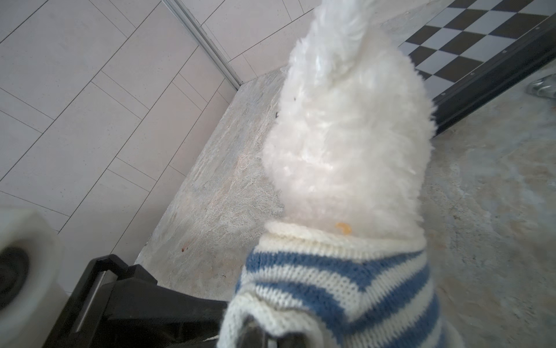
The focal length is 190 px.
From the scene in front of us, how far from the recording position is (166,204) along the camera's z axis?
2.104ft

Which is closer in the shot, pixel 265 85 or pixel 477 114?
pixel 477 114

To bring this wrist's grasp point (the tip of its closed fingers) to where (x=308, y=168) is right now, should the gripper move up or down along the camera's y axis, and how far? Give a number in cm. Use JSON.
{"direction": "up", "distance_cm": 6.0}

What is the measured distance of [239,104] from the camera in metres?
0.63

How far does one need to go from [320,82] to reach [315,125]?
1.9 centimetres

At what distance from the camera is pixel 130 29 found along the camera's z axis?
53.7 cm

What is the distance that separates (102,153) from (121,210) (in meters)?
0.15

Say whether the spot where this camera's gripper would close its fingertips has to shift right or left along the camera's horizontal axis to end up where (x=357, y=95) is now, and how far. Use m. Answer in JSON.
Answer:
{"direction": "right", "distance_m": 0.044}

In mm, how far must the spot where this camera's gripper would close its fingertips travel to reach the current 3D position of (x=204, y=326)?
38

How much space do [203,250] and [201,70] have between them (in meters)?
0.58

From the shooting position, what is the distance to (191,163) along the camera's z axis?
683 millimetres

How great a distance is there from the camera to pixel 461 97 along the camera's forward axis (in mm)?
196

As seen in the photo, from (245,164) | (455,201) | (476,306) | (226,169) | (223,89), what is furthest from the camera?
(223,89)

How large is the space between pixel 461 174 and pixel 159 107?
70.2 centimetres

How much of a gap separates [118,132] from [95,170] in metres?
0.11

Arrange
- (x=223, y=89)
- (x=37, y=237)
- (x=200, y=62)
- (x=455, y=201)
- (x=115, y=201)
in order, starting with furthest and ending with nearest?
(x=223, y=89)
(x=200, y=62)
(x=115, y=201)
(x=455, y=201)
(x=37, y=237)

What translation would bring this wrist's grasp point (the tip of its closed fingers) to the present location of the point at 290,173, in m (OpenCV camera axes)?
(0.014, -0.058, 0.018)

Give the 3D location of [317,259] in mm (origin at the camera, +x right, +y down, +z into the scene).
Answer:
(19, 26, 75)

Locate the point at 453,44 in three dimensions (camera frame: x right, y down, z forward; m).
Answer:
(0.209, -0.151, 0.221)

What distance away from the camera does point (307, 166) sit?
0.10 metres

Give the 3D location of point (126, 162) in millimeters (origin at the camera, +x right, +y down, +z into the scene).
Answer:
(-406, -67, 561)

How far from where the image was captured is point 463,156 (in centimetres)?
19.6

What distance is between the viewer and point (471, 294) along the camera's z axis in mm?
149

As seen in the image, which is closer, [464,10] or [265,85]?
[464,10]

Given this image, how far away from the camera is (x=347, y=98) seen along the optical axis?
92mm

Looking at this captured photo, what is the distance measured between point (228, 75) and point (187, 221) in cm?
52.6

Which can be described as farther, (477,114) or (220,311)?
(477,114)
